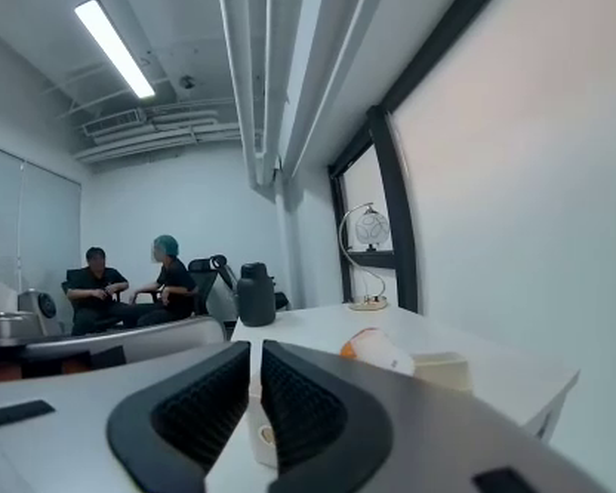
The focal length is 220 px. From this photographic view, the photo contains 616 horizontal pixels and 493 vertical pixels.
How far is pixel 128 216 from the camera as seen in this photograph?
2.57 m

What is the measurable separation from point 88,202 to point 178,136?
72.97 inches

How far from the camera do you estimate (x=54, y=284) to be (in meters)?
1.70

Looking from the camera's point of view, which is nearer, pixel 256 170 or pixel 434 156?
pixel 434 156

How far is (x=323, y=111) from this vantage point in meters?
1.34

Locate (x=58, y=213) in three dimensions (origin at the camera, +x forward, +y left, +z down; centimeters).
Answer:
(181.7, 328.0, -40.0)

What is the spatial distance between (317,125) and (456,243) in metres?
1.18

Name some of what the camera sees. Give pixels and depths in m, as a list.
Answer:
- holder (444, 373): 0.232 m
- tissue pack (381, 348): 0.217 m

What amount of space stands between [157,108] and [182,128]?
0.49 meters

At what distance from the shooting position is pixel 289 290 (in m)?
2.65

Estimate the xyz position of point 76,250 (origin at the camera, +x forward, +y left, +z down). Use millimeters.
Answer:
(2155, 3287, 120)

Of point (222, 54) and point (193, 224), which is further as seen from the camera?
point (193, 224)

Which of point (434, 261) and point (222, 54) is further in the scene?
point (222, 54)

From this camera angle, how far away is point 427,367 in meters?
0.24

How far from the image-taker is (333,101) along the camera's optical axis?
1.12 meters

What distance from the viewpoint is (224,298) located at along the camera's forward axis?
109.71 inches

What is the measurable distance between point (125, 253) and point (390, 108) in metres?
3.50

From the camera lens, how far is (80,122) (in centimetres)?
197.1
